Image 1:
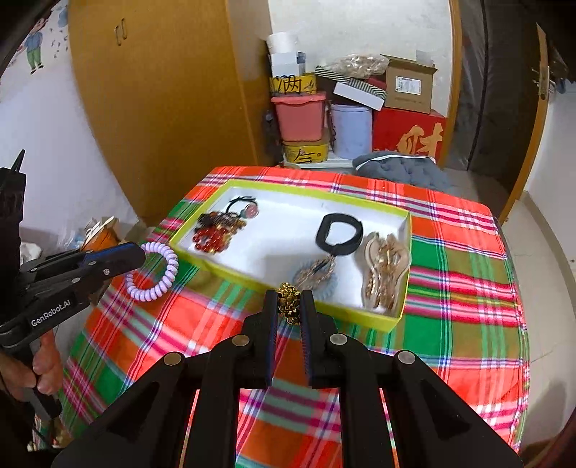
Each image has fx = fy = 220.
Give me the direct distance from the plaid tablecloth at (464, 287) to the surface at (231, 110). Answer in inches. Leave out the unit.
29.0
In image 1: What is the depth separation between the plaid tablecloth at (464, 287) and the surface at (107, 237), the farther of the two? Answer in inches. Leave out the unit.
19.9
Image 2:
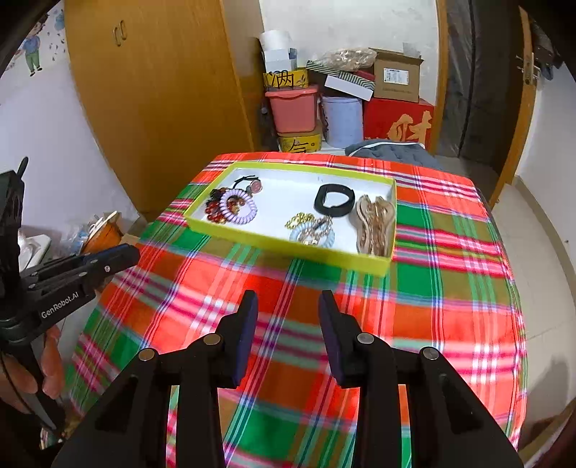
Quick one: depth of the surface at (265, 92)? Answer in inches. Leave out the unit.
32.4
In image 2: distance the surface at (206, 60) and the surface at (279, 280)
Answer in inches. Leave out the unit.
28.4
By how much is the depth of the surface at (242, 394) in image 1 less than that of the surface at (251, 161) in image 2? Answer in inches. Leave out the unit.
10.8
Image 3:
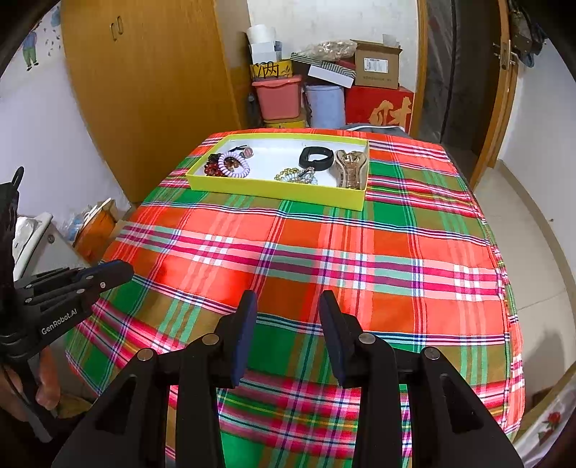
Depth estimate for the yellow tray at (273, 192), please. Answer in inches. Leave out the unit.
11.7
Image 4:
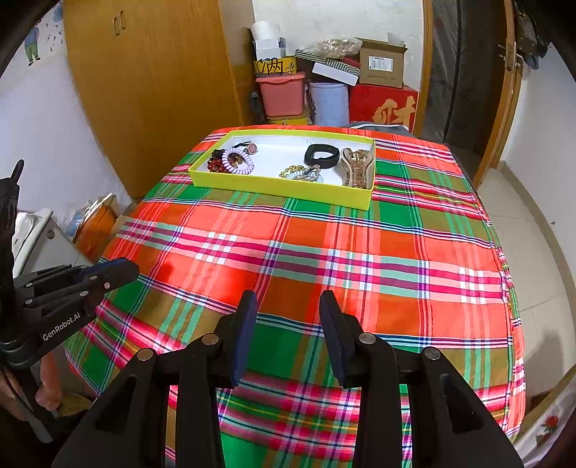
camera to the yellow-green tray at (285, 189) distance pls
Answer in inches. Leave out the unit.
11.3
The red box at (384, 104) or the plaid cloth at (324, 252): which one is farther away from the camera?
red box
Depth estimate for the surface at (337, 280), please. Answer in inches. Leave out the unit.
8.3
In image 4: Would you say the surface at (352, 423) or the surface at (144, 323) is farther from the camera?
surface at (144, 323)
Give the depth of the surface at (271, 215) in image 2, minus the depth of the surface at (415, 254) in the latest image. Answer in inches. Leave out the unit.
3.8
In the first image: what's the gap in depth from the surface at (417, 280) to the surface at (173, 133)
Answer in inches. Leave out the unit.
17.9
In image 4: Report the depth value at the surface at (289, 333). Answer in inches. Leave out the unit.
7.3
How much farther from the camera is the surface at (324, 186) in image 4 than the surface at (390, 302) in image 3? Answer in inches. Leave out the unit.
2.7
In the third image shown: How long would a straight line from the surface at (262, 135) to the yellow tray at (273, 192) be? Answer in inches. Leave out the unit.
6.7
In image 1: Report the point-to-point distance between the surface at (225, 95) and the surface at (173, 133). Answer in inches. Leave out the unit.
10.2
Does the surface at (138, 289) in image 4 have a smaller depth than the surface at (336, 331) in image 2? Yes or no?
no
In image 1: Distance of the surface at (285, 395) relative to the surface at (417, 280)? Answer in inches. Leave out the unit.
7.3
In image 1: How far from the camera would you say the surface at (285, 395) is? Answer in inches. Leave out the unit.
6.3
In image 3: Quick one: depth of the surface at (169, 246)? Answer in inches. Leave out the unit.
10.7
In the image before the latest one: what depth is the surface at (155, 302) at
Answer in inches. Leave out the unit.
8.6
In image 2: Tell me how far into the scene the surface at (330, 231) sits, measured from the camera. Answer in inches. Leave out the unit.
10.7
